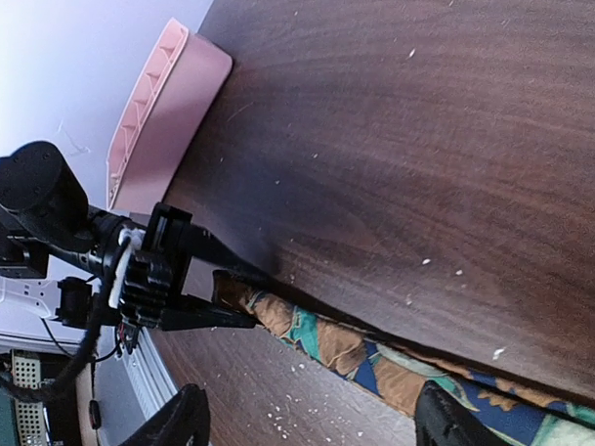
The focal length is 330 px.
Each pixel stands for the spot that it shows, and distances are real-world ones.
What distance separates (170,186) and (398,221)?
41.0 cm

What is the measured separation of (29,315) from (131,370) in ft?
1.28

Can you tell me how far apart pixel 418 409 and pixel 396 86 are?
21.1 centimetres

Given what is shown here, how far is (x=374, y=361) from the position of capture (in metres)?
0.18

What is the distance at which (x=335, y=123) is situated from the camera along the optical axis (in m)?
0.26

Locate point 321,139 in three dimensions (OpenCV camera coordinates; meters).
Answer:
(0.020, -0.068, 0.265)

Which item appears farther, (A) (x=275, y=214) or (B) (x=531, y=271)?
(A) (x=275, y=214)

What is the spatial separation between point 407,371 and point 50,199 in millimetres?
241

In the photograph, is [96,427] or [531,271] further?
[96,427]

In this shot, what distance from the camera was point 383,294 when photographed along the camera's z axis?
0.645 ft

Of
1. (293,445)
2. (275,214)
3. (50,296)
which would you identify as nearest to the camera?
(293,445)

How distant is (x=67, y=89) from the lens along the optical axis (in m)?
0.56

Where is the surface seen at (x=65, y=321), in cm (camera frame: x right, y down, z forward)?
(-39.7, 16.7, 45.5)

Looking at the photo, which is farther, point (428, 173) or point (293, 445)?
point (293, 445)

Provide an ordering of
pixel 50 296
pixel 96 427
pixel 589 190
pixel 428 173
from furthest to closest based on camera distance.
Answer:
1. pixel 96 427
2. pixel 50 296
3. pixel 428 173
4. pixel 589 190

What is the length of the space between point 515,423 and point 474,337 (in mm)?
51

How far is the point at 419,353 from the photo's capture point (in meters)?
0.17

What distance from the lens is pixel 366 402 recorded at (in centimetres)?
18.6

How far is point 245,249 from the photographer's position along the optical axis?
1.027ft

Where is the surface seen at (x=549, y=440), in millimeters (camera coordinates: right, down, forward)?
(112, 97, 95)

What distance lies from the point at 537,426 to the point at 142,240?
0.904 ft

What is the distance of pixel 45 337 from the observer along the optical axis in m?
0.66

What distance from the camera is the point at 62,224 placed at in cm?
19.6
